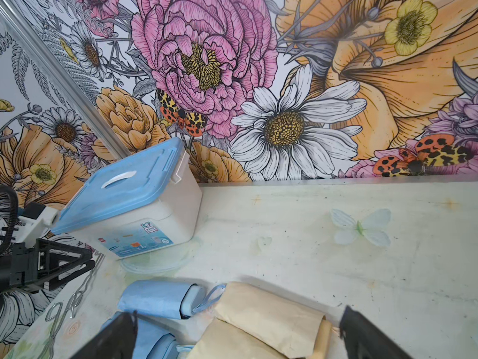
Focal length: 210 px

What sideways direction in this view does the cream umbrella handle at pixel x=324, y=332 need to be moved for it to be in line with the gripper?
left
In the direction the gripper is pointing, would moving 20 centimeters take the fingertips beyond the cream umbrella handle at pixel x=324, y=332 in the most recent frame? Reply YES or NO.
YES
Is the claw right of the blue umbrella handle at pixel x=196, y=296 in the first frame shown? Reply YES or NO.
YES
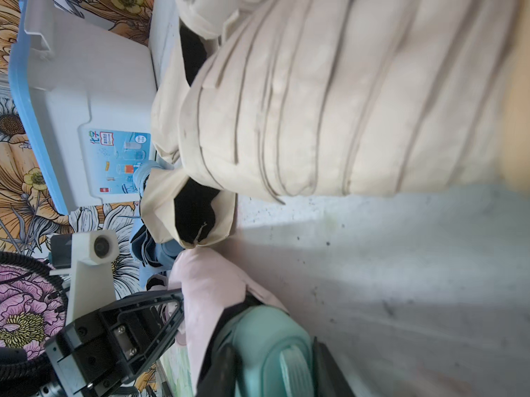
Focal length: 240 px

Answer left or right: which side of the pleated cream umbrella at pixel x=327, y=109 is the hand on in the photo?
left
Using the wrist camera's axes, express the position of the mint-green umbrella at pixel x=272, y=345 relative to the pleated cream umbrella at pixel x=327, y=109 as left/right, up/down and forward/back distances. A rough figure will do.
1 centimeter left, then 6 centimeters down, then 2 centimeters forward
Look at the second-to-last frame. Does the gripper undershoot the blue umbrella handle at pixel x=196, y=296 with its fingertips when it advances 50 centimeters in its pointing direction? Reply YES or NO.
NO
